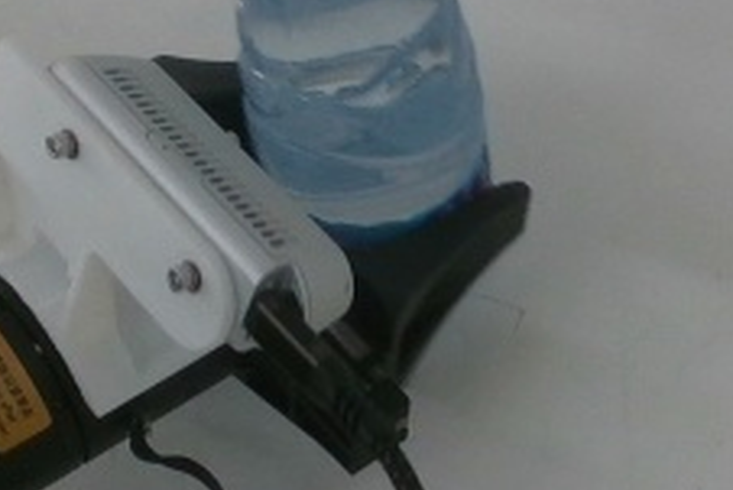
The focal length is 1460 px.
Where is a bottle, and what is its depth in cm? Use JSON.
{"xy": [355, 60], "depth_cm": 33.4}
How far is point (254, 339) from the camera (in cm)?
31.9
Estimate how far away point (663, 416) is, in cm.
42.5
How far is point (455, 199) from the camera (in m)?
0.376
